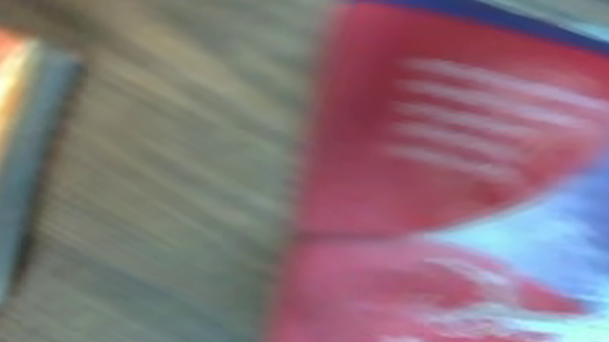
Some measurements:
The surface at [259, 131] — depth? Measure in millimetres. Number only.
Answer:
190
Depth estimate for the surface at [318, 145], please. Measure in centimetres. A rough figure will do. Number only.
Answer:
14
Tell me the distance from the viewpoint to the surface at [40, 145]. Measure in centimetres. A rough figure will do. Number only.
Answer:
19
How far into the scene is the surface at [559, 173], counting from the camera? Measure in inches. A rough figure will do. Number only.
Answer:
5
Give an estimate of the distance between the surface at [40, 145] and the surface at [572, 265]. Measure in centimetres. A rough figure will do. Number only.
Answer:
14
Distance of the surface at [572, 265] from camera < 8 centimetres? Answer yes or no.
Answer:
No
